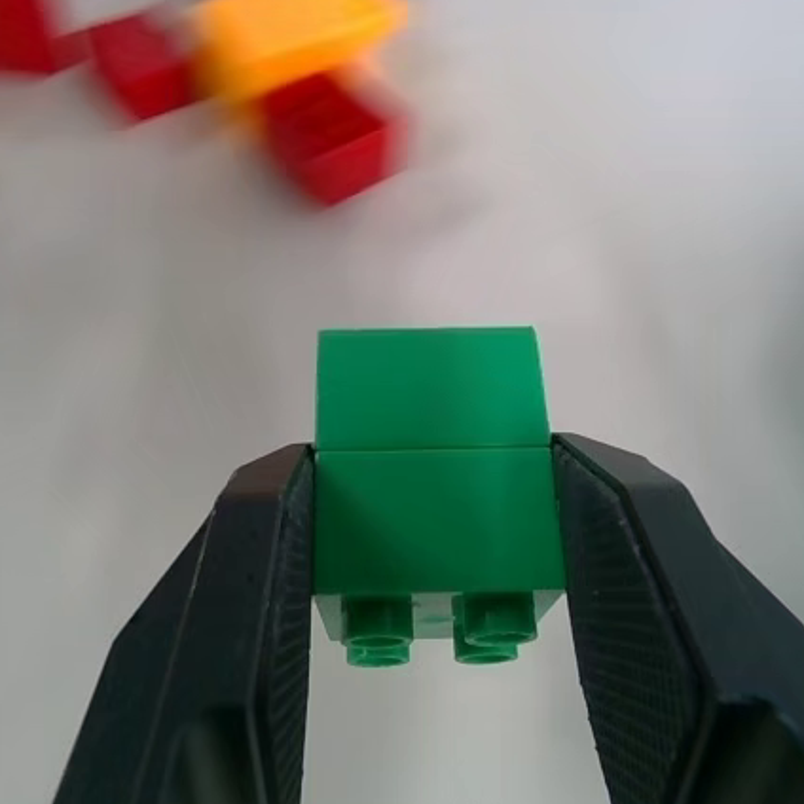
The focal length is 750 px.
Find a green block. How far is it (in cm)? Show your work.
Position in the image: (431, 389)
Endpoints: (316, 391), (544, 387)
Size in the image = sqrt((544 - 316)^2 + (391 - 387)^2) = 228 px
True size: about 3.1 cm
Depth = focal length * true size / size in the image = 750 * 3.1 / 228 = 10.2 cm
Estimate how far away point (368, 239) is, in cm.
20.5
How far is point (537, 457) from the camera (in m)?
0.097
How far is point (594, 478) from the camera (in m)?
0.081
